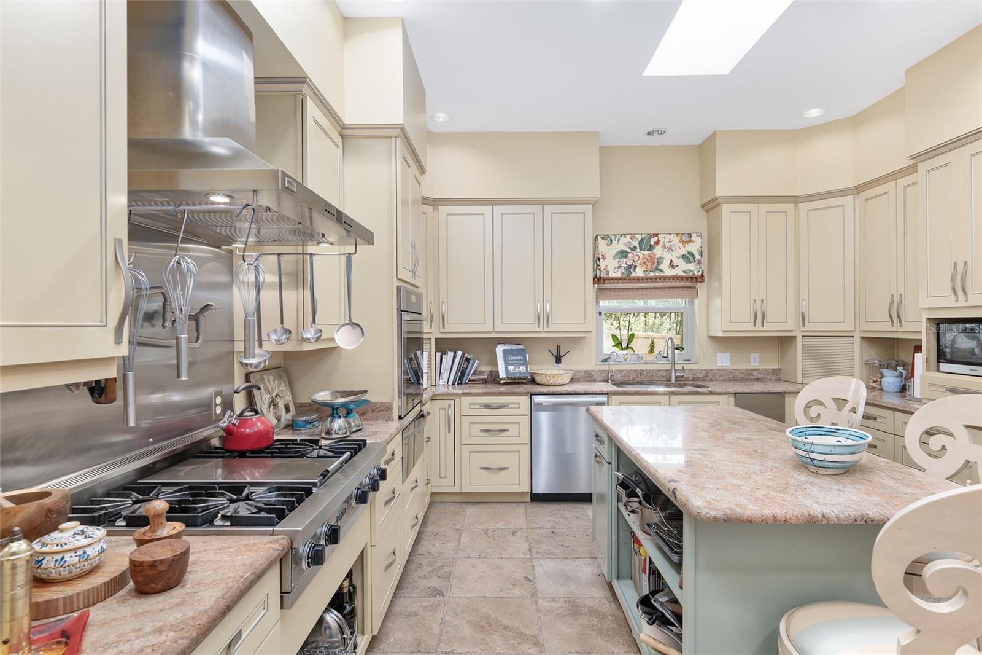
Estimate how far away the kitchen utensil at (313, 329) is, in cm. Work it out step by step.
Edges: (311, 253), (311, 343)
Physical size: about 38.4 cm
Size in pixels = 343 - 253 = 90 px
Focal length: about 490 px
Distance = focal length * physical size / size in pixels = 490 * 38.4 / 90 = 209.1 cm
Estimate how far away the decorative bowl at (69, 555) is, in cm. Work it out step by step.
Edges: (31, 545), (107, 545)
Physical size: about 15.1 cm
Size in pixels = 107 - 31 = 76 px
Distance = focal length * physical size / size in pixels = 490 * 15.1 / 76 = 97.4 cm
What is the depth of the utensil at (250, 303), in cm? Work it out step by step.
Edges: (243, 253), (248, 370)
Physical size: about 29.4 cm
Size in pixels = sqrt((248 - 243)^2 + (370 - 253)^2) = 117 px
Distance = focal length * physical size / size in pixels = 490 * 29.4 / 117 = 123.1 cm
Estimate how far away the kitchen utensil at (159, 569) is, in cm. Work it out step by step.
Edges: (128, 565), (188, 565)
Physical size: about 12.1 cm
Size in pixels = 188 - 128 = 60 px
Distance = focal length * physical size / size in pixels = 490 * 12.1 / 60 = 98.8 cm
